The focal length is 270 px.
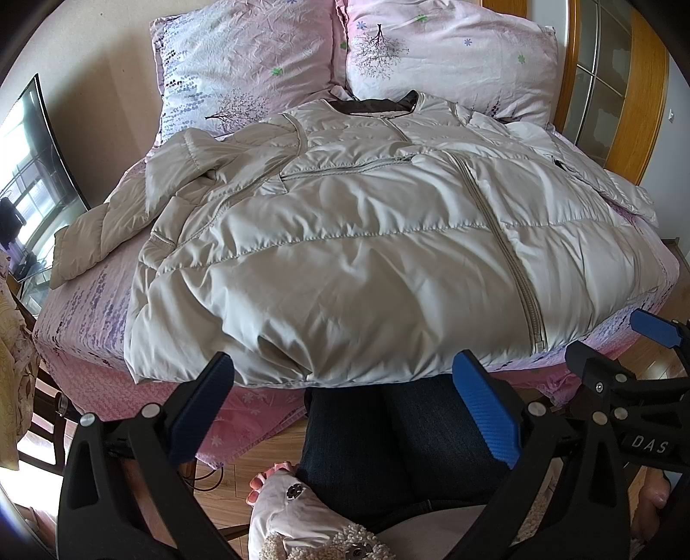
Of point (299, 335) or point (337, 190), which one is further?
point (337, 190)

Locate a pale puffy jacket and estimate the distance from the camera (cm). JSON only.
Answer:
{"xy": [367, 259], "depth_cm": 14.7}

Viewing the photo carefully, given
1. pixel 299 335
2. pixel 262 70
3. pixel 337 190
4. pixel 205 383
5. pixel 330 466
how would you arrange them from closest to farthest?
1. pixel 205 383
2. pixel 299 335
3. pixel 337 190
4. pixel 330 466
5. pixel 262 70

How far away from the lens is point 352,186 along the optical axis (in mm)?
203

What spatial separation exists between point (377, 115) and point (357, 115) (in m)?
0.038

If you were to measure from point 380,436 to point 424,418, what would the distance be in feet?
0.214

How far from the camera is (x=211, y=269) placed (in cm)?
15.1

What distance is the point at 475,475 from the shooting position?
0.721ft

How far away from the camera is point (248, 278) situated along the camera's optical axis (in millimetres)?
134

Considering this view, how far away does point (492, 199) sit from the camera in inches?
7.46

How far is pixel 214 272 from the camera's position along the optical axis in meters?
0.147

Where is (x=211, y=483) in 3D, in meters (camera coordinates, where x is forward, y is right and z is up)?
(0.619, -0.453, -0.688)

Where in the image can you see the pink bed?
(82, 310)

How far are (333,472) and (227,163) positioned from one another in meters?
0.408

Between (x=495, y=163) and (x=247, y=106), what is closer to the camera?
(x=495, y=163)

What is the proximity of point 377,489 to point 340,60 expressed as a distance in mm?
779

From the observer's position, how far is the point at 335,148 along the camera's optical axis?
0.830 feet

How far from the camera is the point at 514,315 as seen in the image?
0.135m

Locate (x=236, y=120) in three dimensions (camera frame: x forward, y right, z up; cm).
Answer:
(45.1, -22.6, 34.0)
